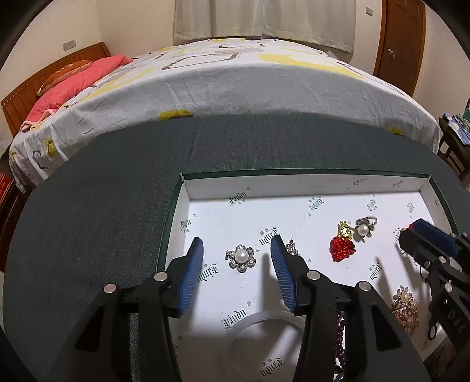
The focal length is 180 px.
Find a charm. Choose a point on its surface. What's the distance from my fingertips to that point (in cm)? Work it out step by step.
Where the fingertips would meet: pixel (236, 243), depth ~ 13.1 cm
Charm: pixel (242, 259), depth ~ 13.7 cm
Ahead = object depth - fingertip depth = 13.7 - 13.1 = 0.6 cm
Right of the fingertips ~ 0.4 cm
Down from the fingertips ~ 1.5 cm
Total distance = sqrt(ahead**2 + right**2 + down**2) = sqrt(0.6**2 + 0.4**2 + 1.5**2) = 1.7 cm
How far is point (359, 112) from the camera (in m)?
0.311
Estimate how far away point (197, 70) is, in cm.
30.1
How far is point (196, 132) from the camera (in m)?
0.287
